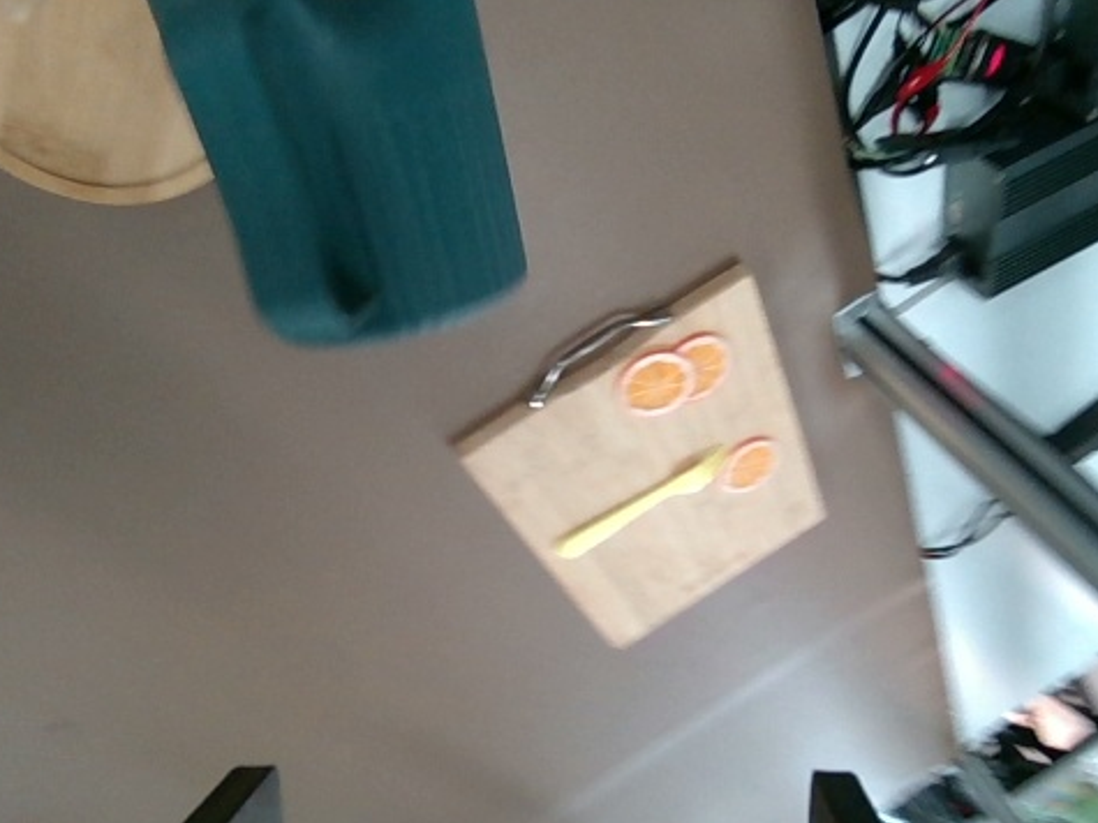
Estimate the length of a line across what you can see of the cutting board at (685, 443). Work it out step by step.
Actual span ≈ 24.2 cm
Endpoints: (528, 547), (785, 379)
Apparent span = sqrt((785 - 528)^2 + (547 - 379)^2) = 307 px
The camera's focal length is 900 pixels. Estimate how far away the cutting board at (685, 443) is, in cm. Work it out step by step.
Depth = focal length * actual span / apparent span = 900 * 24.2 / 307 = 70.9 cm
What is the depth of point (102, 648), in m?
0.61
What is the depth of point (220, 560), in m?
0.60
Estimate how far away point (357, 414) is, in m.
0.57
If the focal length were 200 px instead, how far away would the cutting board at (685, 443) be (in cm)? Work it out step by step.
Depth = focal length * actual span / apparent span = 200 * 24.2 / 307 = 15.8 cm
